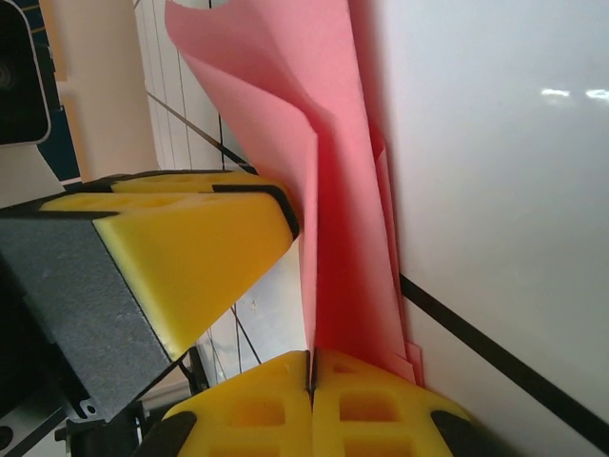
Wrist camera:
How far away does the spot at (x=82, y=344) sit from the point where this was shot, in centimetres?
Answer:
~9.0 cm
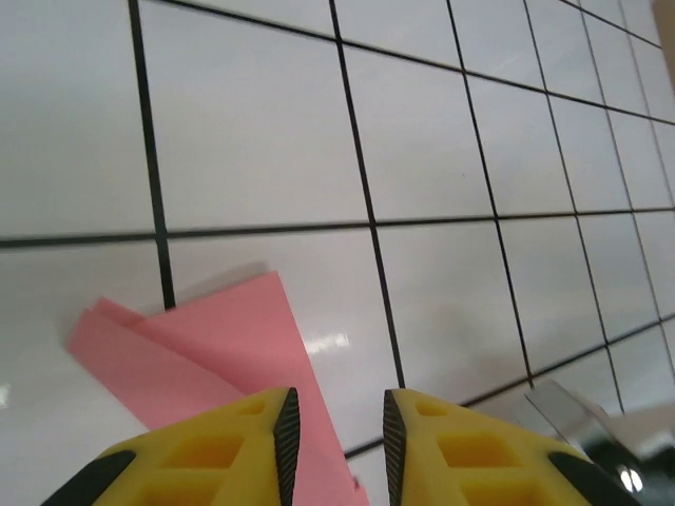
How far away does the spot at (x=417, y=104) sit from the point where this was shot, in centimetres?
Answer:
~24.3 cm
